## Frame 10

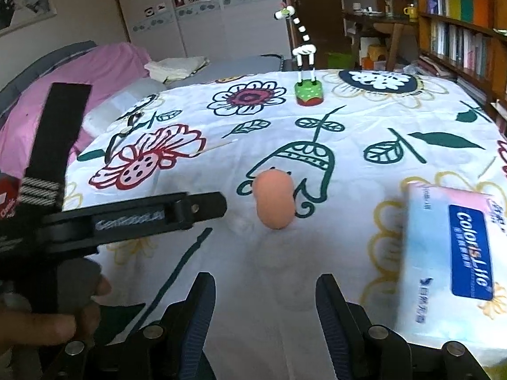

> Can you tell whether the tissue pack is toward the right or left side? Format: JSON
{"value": "right"}
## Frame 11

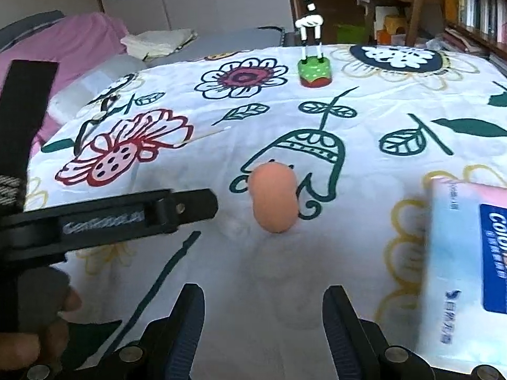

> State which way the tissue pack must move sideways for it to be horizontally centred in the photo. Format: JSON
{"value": "left"}
